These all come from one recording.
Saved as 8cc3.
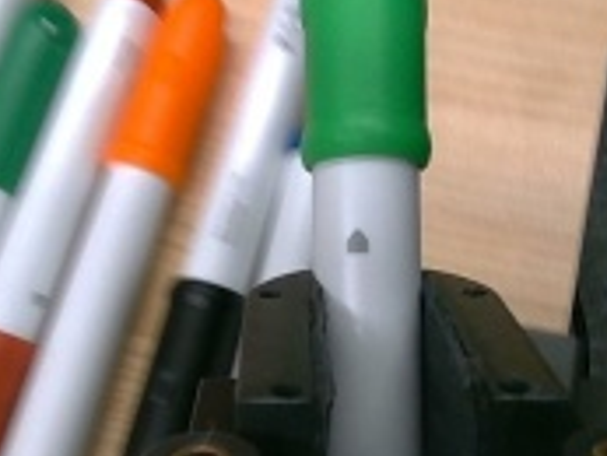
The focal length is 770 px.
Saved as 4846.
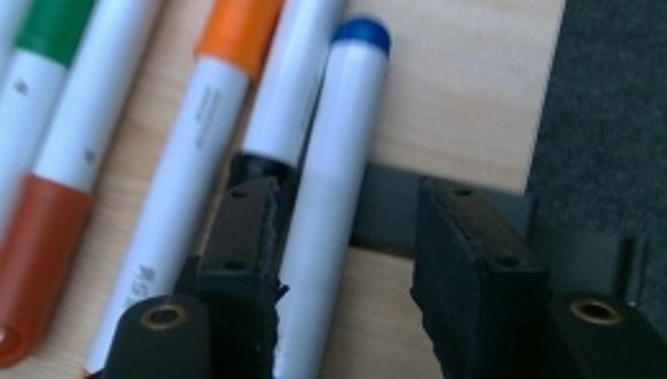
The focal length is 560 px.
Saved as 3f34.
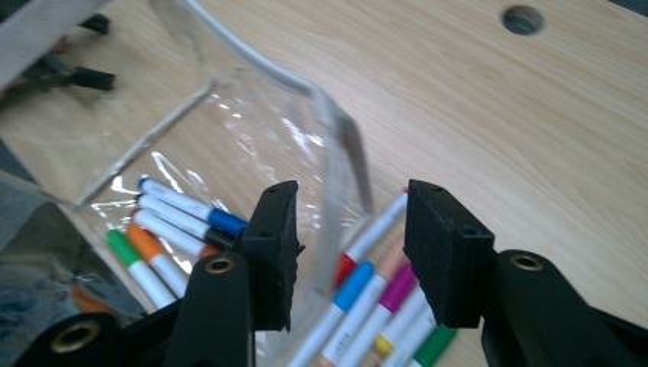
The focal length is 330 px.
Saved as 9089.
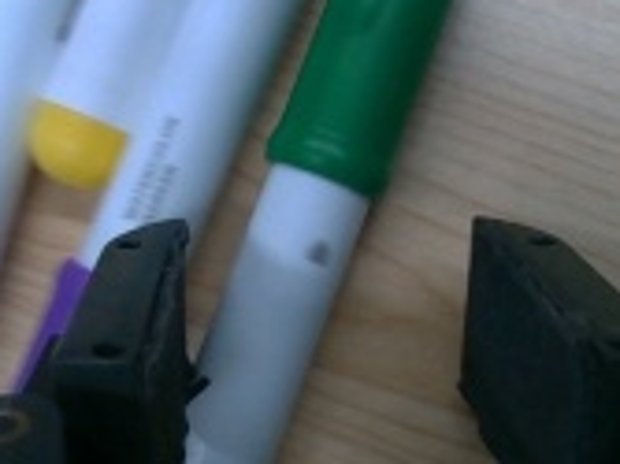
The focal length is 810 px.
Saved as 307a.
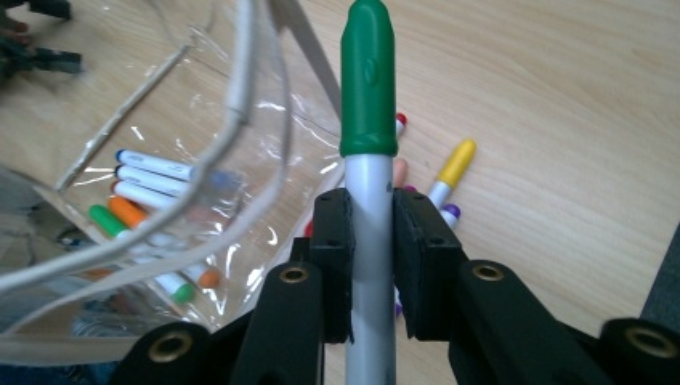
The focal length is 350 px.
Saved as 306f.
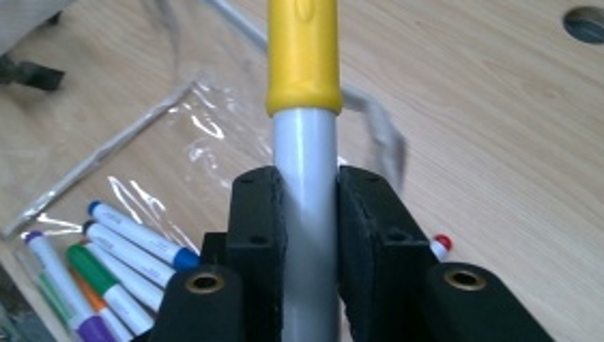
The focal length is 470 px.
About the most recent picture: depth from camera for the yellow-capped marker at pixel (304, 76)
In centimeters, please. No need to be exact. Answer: Depth: 11 centimetres.
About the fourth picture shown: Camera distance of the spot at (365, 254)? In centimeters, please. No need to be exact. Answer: Somewhere near 12 centimetres.
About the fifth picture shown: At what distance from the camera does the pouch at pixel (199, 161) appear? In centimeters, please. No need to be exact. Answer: Maybe 33 centimetres.
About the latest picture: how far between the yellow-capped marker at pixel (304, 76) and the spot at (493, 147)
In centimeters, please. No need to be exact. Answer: Around 32 centimetres.
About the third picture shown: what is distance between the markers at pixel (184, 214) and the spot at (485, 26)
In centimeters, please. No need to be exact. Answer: Around 40 centimetres, point to point.
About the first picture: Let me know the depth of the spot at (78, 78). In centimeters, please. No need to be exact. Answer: 17 centimetres or so.
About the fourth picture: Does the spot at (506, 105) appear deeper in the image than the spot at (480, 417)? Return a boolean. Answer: True
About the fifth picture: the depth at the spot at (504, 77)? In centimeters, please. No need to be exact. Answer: It's roughly 32 centimetres from the lens.
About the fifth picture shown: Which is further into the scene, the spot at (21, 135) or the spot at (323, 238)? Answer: The spot at (21, 135).
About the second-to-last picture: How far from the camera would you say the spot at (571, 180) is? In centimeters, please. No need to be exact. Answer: About 28 centimetres from the camera.
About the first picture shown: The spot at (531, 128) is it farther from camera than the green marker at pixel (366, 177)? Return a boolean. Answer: True
